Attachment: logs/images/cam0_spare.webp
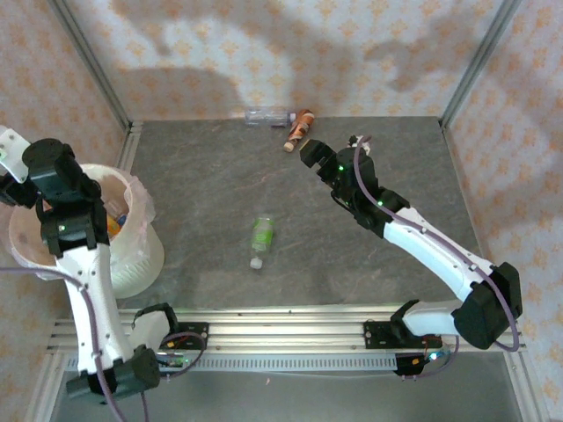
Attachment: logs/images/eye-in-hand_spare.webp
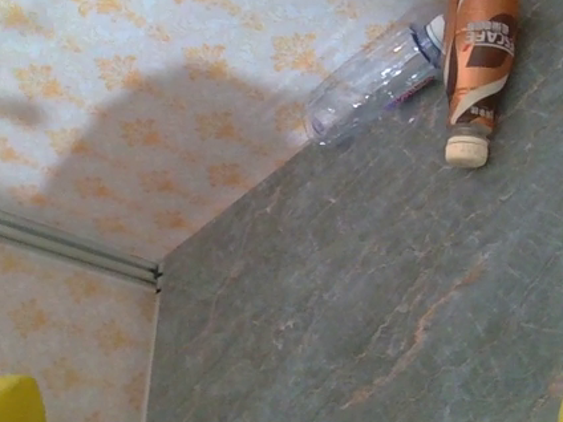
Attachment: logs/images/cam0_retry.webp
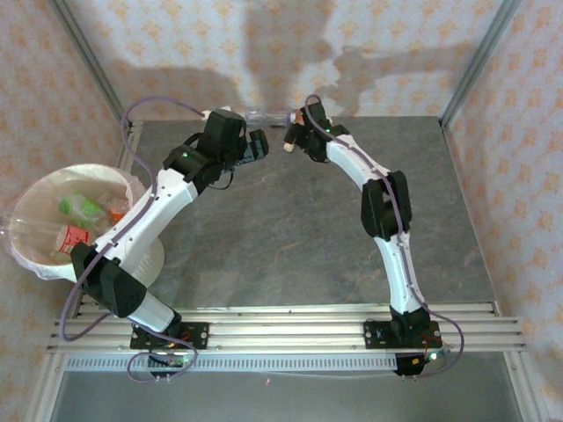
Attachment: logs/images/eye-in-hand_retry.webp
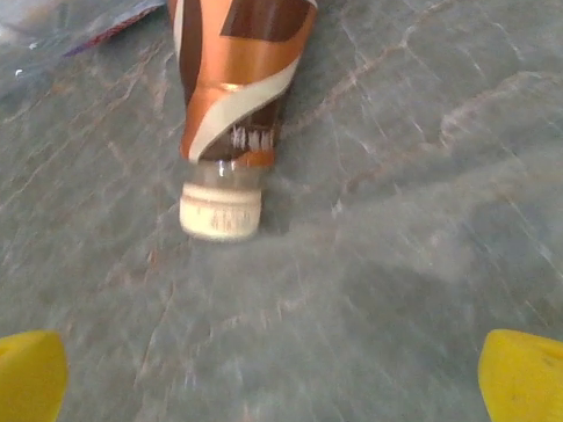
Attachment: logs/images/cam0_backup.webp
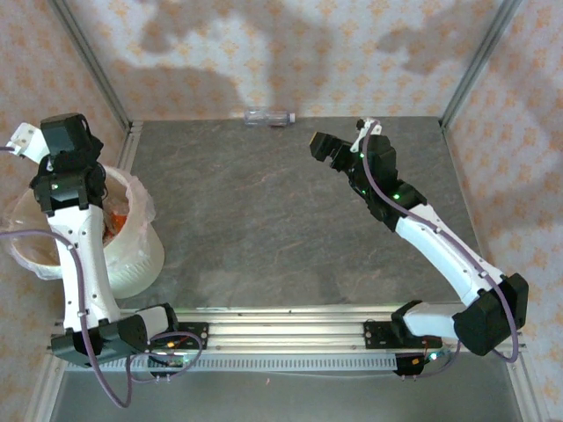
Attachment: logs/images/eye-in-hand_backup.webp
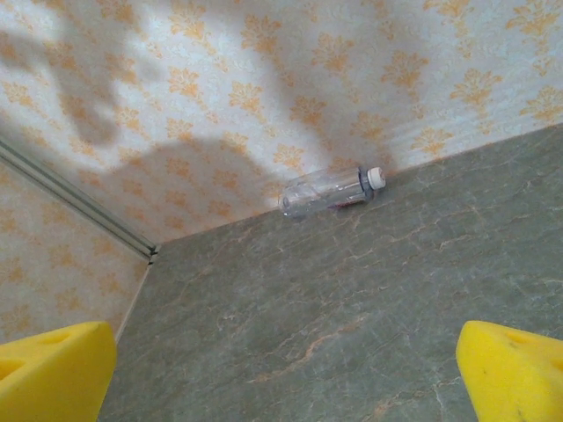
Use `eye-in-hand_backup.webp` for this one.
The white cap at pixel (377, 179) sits 51.5 cm from the camera.
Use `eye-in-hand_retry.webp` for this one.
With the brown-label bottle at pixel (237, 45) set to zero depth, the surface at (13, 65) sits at 8.5 cm.
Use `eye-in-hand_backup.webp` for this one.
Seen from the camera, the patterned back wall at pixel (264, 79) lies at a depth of 48.1 cm.
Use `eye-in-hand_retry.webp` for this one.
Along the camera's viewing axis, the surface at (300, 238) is 18.8 cm out.
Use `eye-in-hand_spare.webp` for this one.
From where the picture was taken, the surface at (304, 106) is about 60.0 cm away.
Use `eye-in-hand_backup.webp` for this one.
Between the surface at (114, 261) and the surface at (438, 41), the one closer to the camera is the surface at (438, 41).
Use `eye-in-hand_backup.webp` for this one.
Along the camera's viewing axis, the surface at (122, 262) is 83.6 cm out.
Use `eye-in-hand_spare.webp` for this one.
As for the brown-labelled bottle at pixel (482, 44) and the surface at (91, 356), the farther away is the surface at (91, 356).
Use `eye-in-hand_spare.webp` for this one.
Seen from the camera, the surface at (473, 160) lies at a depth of 40.9 cm.
